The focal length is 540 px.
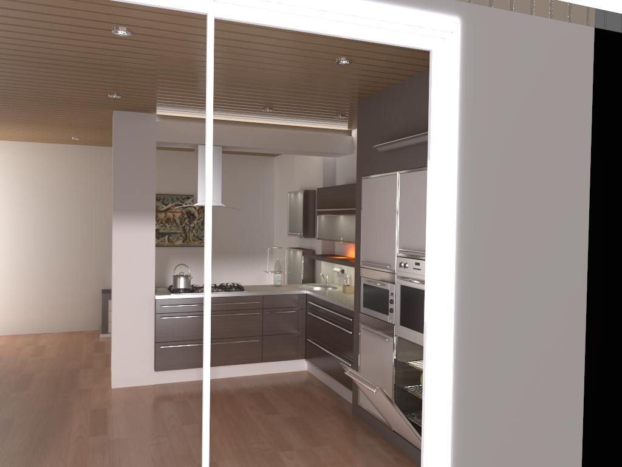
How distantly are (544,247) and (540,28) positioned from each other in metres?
1.09

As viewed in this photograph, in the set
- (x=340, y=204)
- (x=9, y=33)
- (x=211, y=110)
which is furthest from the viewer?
(x=340, y=204)

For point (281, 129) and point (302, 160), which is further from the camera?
point (302, 160)

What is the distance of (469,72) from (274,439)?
9.78ft

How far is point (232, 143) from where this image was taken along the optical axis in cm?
562

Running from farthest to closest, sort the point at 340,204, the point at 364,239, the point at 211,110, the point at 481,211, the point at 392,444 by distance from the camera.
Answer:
the point at 340,204 > the point at 364,239 > the point at 392,444 > the point at 481,211 > the point at 211,110

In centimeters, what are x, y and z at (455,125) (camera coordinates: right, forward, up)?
(67, 252, 50)

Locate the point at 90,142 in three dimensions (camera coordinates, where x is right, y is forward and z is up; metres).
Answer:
(-3.07, 7.50, 1.26)

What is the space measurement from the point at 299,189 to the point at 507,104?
4.81 metres

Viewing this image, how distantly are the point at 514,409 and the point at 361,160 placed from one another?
2.46 meters

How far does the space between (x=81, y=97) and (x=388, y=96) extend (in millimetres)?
2634

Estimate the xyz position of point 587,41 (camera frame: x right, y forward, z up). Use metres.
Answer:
(1.43, 2.79, 0.99)

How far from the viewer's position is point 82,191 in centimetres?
781

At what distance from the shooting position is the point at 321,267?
6567 millimetres

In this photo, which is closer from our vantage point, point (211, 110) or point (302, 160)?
point (211, 110)

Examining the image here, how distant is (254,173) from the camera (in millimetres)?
8734

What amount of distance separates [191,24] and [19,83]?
2099mm

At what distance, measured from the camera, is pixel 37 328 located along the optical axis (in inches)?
301

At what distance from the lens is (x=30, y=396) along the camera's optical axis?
5.00 metres

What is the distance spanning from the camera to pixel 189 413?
182 inches

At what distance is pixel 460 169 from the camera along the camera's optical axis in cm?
253

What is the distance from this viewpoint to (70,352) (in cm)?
660
